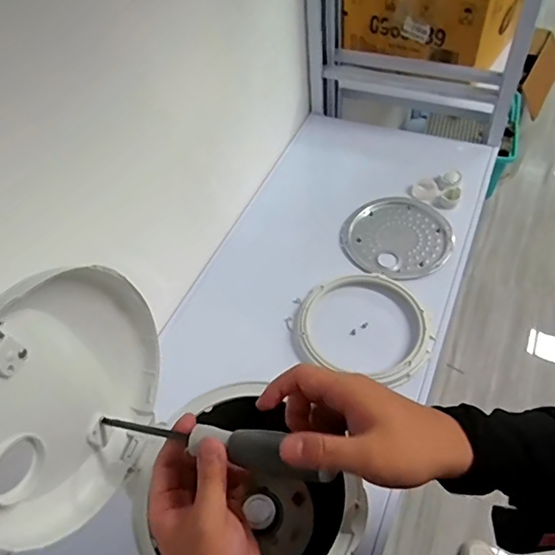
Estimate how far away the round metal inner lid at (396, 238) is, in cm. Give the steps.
Endpoints: (339, 238), (454, 238)
Actual size ≈ 19.7 cm
Size in pixels = 454 - 339 = 115 px
Focal length ≈ 500 px
Depth = focal length · actual size / size in pixels = 500 · 19.7 / 115 = 85.7 cm
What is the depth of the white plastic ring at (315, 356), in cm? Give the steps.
Endpoints: (286, 324), (429, 324)
Actual size ≈ 21.1 cm
Size in pixels = 429 - 286 = 143 px
Depth = focal length · actual size / size in pixels = 500 · 21.1 / 143 = 73.8 cm
